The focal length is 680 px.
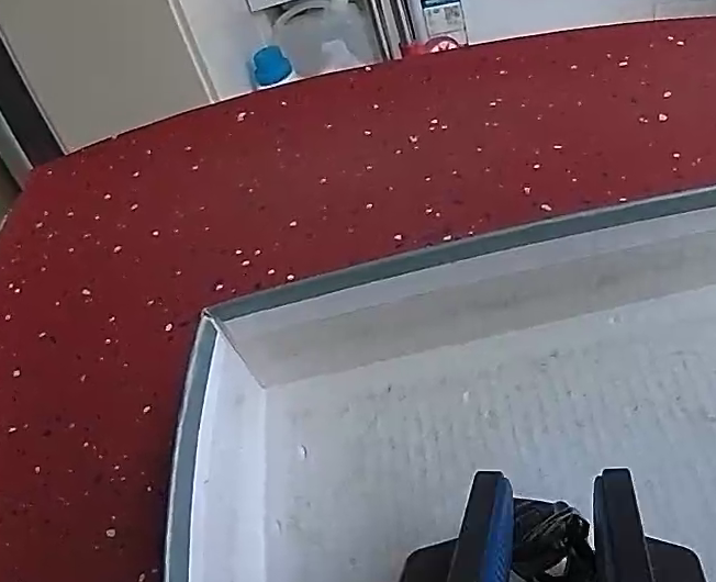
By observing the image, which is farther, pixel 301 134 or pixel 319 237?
pixel 301 134

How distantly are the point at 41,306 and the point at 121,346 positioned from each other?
0.065 meters

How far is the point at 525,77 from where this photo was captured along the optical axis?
27.5 centimetres

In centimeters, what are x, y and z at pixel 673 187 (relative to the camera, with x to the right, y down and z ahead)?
(10.4, -3.6, 20.7)

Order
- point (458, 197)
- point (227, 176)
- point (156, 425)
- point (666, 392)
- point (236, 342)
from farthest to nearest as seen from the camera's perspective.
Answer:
point (227, 176), point (458, 197), point (156, 425), point (236, 342), point (666, 392)

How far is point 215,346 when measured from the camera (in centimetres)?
17.5

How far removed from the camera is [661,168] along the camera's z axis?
214mm

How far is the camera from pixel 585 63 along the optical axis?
10.65 inches

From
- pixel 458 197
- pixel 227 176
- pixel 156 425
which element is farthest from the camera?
pixel 227 176

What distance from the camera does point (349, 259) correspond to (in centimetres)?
23.1

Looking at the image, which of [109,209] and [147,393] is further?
[109,209]

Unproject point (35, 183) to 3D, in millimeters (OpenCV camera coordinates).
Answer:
(-187, -59, 351)

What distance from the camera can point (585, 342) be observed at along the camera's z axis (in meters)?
0.173

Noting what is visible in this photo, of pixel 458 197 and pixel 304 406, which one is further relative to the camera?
pixel 458 197

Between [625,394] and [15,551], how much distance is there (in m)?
0.200

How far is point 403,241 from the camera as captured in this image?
0.229 metres

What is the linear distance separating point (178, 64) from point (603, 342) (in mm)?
824

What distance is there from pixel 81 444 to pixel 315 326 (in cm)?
10.2

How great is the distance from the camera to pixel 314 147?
11.17 inches

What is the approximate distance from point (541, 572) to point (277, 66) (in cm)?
105.0

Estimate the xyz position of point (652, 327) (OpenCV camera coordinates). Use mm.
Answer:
(78, 10, 168)

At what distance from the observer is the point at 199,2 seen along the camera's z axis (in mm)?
878

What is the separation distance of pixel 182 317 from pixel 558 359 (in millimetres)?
134
